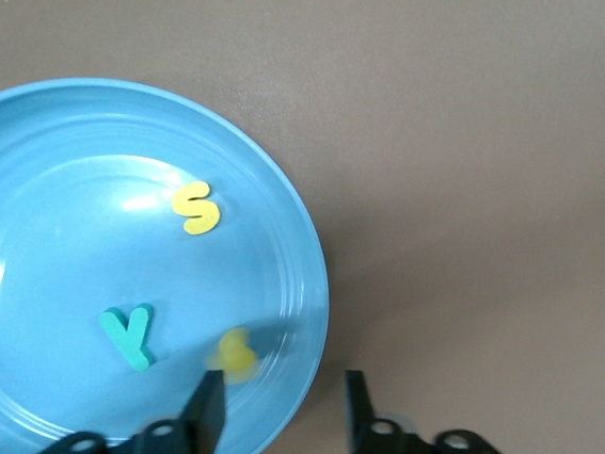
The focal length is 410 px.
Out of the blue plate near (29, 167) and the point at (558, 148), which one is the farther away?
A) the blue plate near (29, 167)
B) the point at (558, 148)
B
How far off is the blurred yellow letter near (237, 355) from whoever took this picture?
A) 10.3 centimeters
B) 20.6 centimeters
B
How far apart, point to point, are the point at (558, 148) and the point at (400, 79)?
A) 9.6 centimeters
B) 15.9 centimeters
A
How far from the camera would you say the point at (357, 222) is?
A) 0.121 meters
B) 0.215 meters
B
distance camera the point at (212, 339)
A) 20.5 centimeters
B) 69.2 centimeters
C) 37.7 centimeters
A
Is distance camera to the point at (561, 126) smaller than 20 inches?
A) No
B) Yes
B
